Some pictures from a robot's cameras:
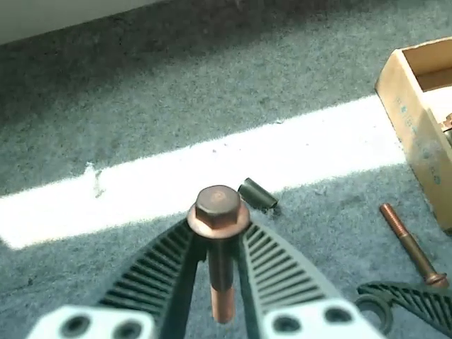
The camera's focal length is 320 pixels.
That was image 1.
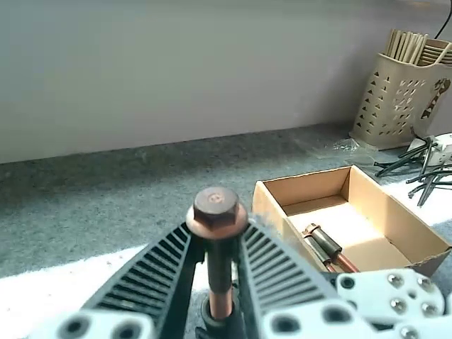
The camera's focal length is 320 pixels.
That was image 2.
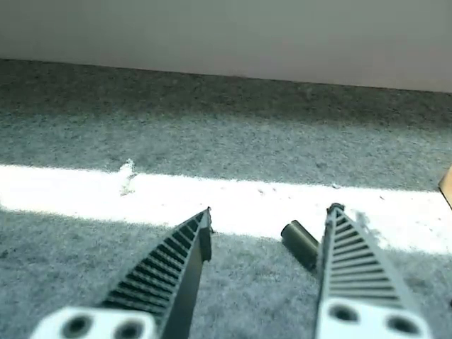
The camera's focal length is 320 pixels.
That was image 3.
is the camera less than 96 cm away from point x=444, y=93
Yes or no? yes
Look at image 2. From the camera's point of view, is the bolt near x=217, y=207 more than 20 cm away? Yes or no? no
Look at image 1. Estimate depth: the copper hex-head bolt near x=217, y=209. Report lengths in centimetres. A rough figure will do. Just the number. 11
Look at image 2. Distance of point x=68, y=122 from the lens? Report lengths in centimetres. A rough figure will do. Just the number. 45
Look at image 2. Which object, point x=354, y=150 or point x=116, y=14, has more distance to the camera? point x=354, y=150
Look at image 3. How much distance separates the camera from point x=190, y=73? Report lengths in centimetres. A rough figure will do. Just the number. 45
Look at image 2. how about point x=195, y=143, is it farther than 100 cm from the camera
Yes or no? no
